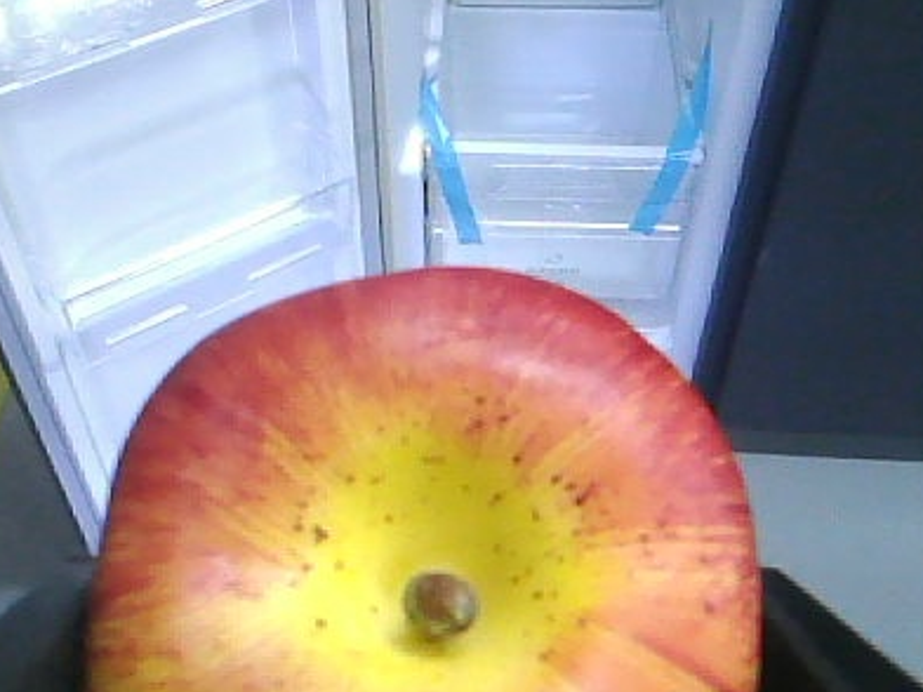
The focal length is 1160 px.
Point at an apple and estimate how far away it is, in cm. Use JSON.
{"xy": [422, 657], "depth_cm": 9.9}
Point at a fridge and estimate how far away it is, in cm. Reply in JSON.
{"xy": [208, 74], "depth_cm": 92.1}
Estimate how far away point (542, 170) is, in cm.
124.1
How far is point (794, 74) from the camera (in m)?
1.031
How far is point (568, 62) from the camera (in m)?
1.406
